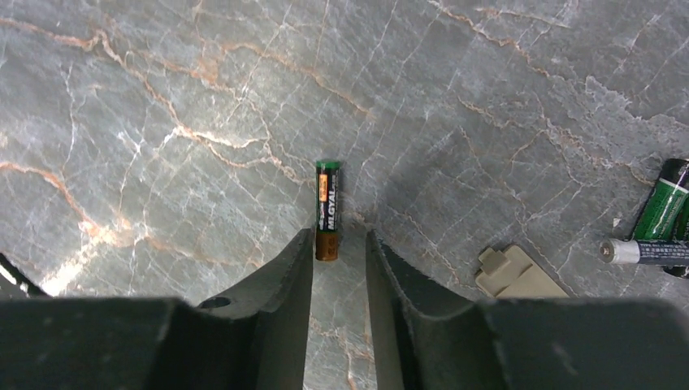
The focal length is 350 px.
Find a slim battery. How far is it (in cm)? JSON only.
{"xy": [326, 166], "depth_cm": 14.1}
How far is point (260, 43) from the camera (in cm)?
13.9
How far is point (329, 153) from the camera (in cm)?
14.7
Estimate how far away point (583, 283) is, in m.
0.154
